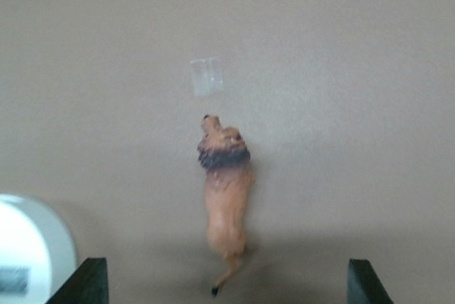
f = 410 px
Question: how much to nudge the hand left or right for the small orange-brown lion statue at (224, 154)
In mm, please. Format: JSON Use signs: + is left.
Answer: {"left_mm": 11}

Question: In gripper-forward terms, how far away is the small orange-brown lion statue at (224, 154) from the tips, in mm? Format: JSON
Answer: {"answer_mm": 124}

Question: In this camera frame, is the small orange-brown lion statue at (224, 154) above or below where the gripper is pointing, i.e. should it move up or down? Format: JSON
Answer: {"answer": "up"}

